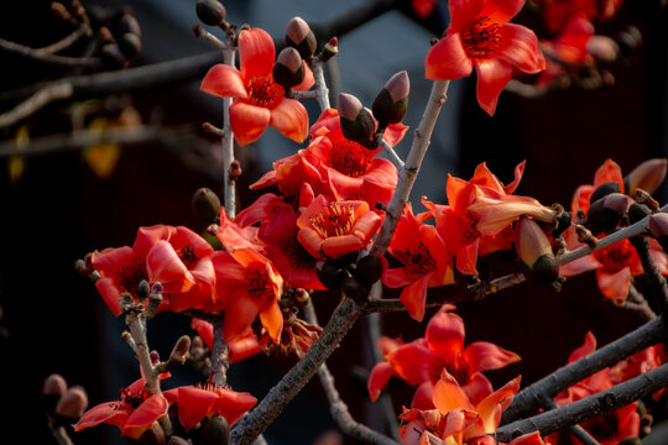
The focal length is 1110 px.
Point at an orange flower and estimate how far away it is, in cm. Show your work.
Location: (257, 92)
Opposite edges: (239, 33), (297, 141)
Size in the image = √((297 − 239)² + (141 − 33)²) = 123 px
Real size ≈ 9.5 cm
Depth = focal length × real size / size in the image = 1110 × 9.5 / 123 = 85.7 cm
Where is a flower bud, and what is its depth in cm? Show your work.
Location: (535, 252)
Opposite edges: (521, 216), (548, 283)
Size in the image = √((548 − 521)² + (283 − 216)²) = 72 px
Real size ≈ 4.8 cm
Depth = focal length × real size / size in the image = 1110 × 4.8 / 72 = 74.0 cm
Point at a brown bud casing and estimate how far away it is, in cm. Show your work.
Location: (301, 37)
Opposite edges: (292, 19), (311, 57)
Size in the image = √((311 − 292)² + (57 − 19)²) = 42 px
Real size ≈ 3.3 cm
Depth = focal length × real size / size in the image = 1110 × 3.3 / 42 = 87.2 cm
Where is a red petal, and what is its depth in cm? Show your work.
Location: (491, 82)
Opposite edges: (486, 111), (495, 59)
Size in the image = √((495 − 486)² + (111 − 59)²) = 53 px
Real size ≈ 3.6 cm
Depth = focal length × real size / size in the image = 1110 × 3.6 / 53 = 75.4 cm
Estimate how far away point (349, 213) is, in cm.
76.5
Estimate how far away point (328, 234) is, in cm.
76.0
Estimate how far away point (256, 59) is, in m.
0.88
